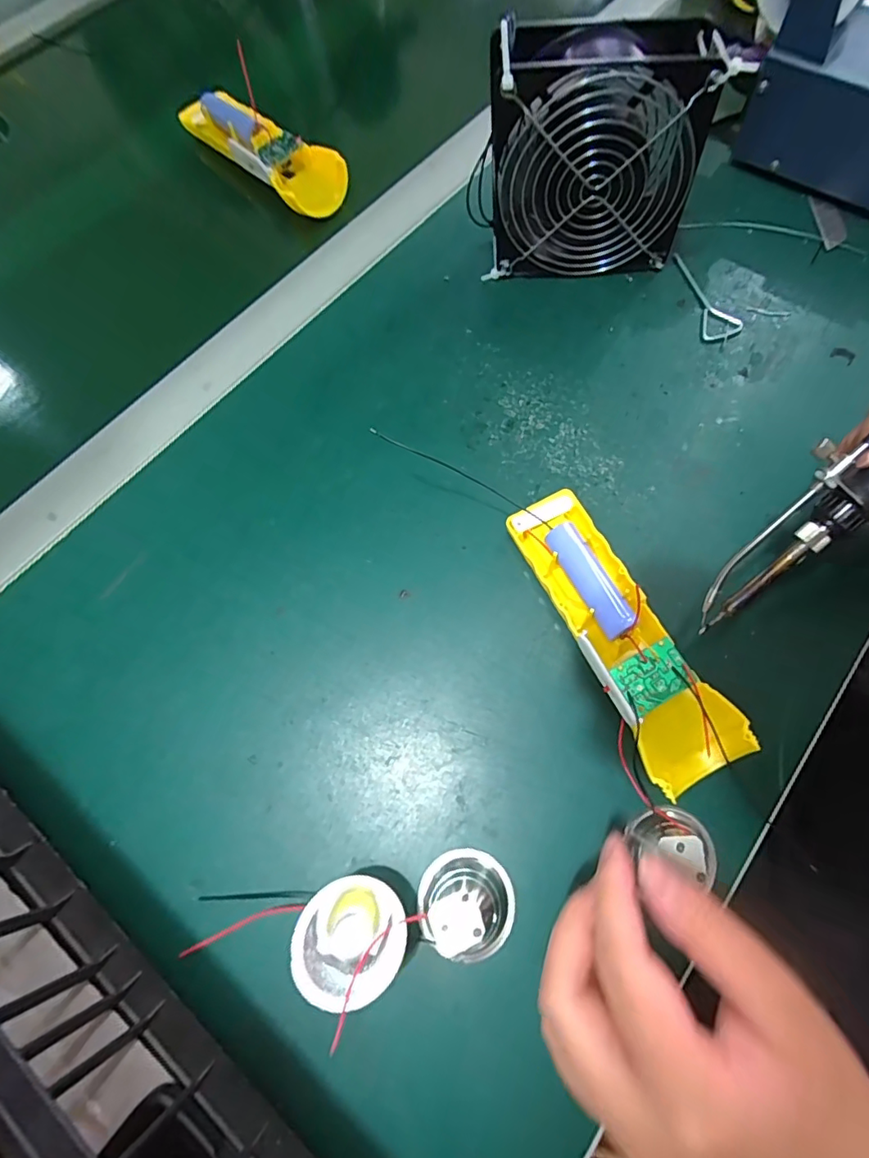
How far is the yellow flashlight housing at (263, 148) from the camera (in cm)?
40.2
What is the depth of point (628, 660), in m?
0.254
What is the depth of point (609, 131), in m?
0.301
